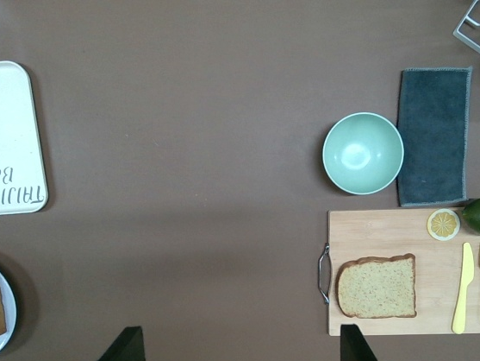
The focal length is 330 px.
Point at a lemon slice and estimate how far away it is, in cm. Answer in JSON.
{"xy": [444, 222], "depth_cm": 59.5}
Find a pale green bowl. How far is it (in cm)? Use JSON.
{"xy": [363, 151], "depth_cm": 58.0}
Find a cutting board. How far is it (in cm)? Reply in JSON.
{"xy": [386, 233], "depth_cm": 60.1}
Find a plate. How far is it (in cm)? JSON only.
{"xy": [7, 295], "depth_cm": 60.1}
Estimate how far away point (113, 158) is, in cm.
60.0
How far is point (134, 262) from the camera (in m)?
0.623
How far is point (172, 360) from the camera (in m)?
0.646
